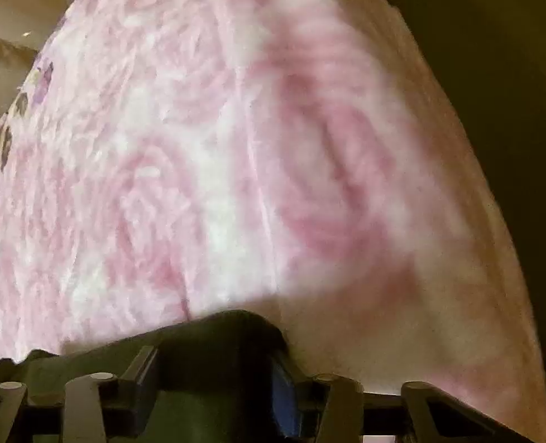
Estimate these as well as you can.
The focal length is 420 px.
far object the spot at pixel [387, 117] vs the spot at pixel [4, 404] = the spot at pixel [387, 117]
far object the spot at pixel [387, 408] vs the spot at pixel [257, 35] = the spot at pixel [257, 35]
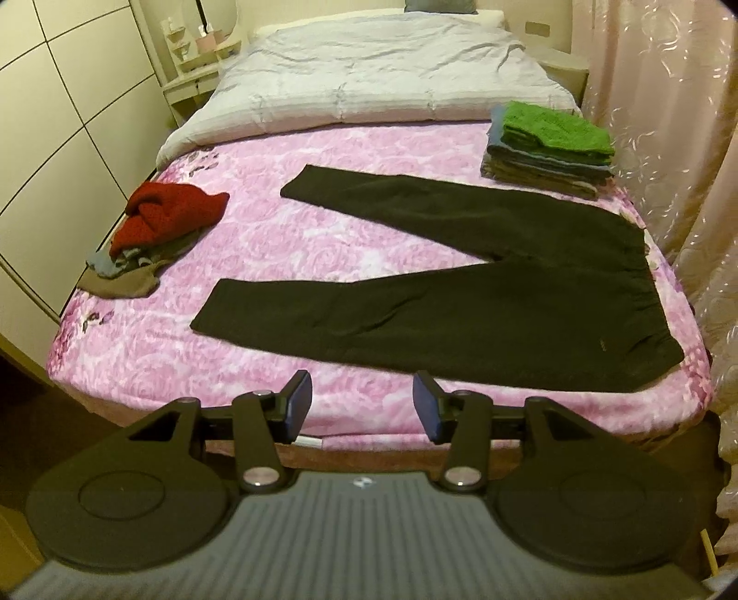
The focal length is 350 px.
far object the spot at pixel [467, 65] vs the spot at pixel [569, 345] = the spot at pixel [467, 65]
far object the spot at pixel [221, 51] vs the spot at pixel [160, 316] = the spot at pixel [221, 51]
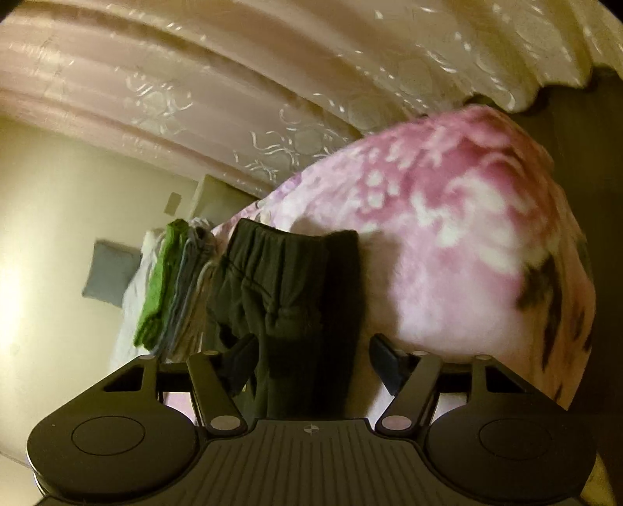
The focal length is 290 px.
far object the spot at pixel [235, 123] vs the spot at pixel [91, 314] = the spot at pixel [91, 314]
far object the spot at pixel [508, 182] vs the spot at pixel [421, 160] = the spot at pixel [421, 160]
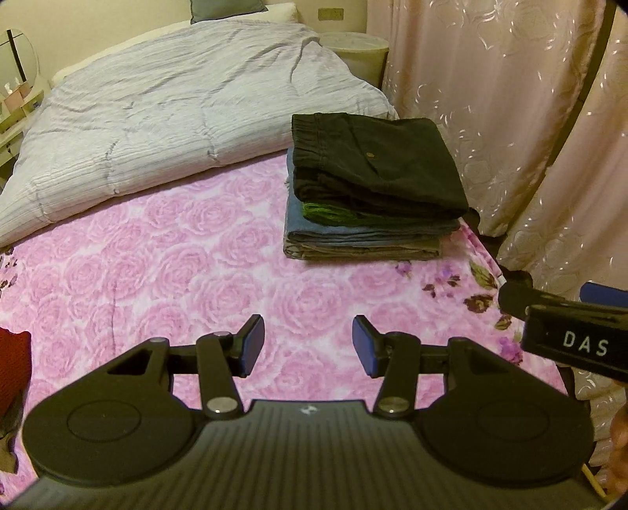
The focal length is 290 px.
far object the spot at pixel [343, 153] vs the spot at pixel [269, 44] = the spot at pixel [269, 44]
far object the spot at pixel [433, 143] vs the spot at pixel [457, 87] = the spot at pixel [457, 87]
